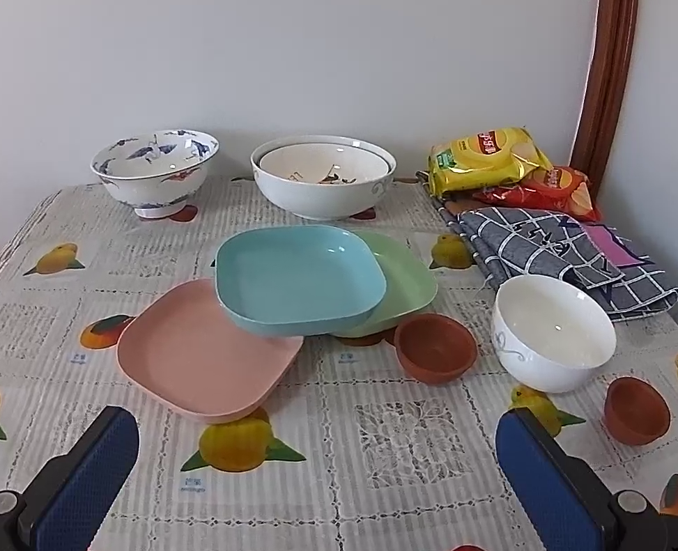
Find the distance between the fruit-print tablecloth seen at 298,515 and the camera. Measure in inches. Number only.
Answer:
9.8
Tell me how far into the scene the point at 235,288 sits, measured from the camera. Measure in inches. Number only.
Answer:
14.7
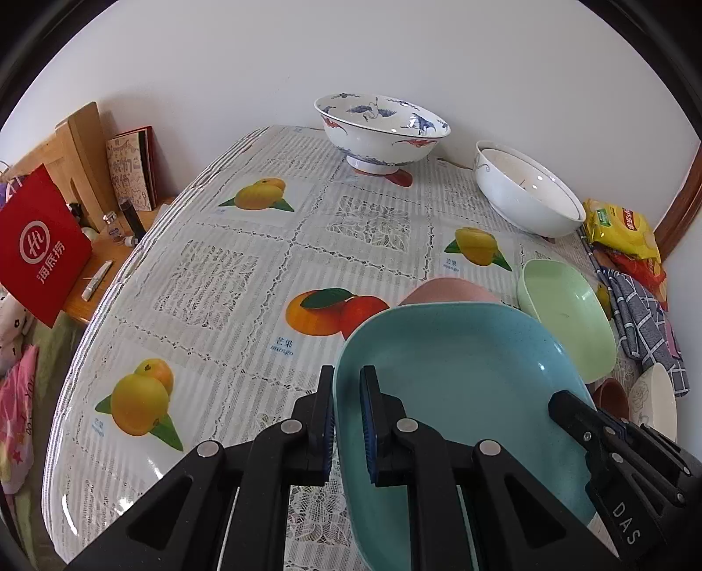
Find the distance between the fruit-print tablecloth seen at 211,272 and the camera. Measure in inches. Number only.
Answer:
8.4
Tell me how far into the scene the point at 244,386 sits, measured from the camera. Measure in inches. Number only.
Answer:
6.6
